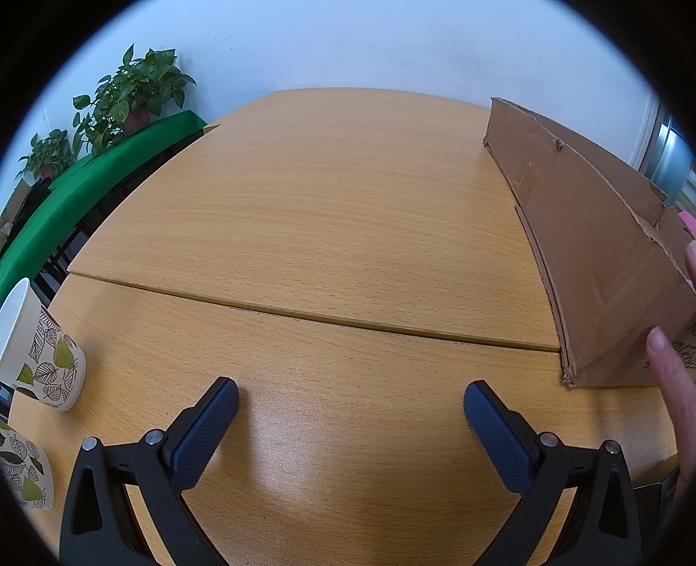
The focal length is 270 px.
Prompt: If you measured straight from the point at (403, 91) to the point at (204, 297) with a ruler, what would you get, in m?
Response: 0.748

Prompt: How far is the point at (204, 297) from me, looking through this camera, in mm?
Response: 142

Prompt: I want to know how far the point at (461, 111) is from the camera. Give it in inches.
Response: 17.5

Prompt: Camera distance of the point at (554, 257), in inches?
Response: 5.4

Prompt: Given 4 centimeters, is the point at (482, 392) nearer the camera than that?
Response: No.

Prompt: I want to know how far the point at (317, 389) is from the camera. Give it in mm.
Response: 113

